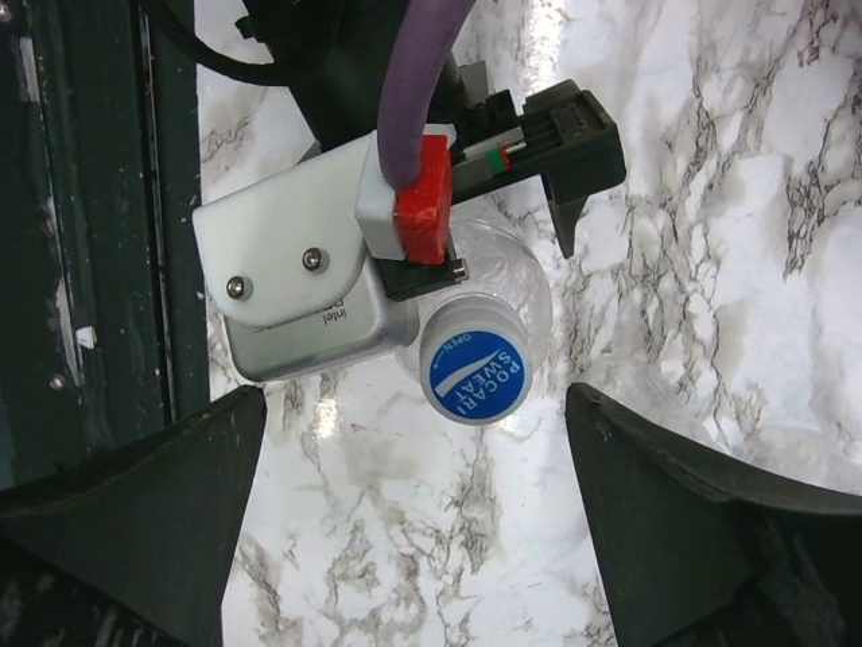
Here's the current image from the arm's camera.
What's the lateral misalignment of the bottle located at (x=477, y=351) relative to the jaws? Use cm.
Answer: right by 1.7 cm
